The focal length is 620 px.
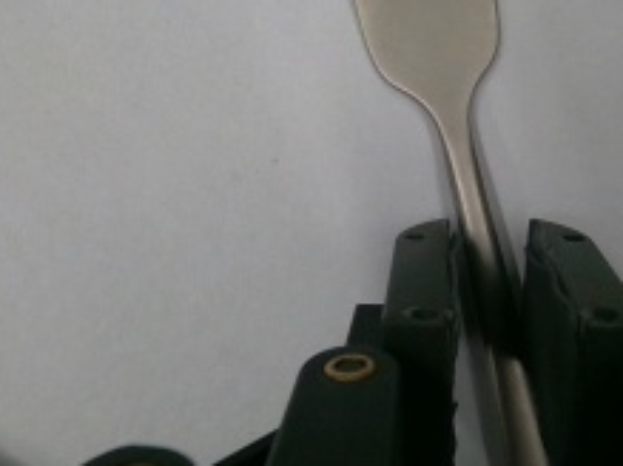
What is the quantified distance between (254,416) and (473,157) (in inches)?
2.39

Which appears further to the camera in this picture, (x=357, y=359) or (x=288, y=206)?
(x=288, y=206)

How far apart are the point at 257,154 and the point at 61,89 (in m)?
0.035

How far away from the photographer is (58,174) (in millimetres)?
116

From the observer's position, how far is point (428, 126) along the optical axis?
10.6 cm

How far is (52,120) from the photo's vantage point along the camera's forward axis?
4.54 inches

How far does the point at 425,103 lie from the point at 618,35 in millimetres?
36

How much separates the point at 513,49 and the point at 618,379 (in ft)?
0.203

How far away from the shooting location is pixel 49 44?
114mm

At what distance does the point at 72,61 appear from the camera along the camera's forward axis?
114 mm

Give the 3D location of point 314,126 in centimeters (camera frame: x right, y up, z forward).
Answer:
(0.1, 1.9, 10.9)

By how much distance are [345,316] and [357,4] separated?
0.055 metres

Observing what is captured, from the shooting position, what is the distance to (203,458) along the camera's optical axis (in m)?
0.117

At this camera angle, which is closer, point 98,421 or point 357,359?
point 357,359

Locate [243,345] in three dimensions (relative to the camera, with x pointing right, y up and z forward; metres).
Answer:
(-0.011, -0.020, 0.115)

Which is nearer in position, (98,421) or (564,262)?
(564,262)

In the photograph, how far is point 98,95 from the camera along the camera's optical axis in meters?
0.114

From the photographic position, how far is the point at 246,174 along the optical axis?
0.112m

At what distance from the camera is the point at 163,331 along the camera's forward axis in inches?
4.58

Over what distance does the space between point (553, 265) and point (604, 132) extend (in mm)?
39

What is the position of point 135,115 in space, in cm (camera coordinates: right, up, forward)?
(-2.9, 2.0, 11.3)
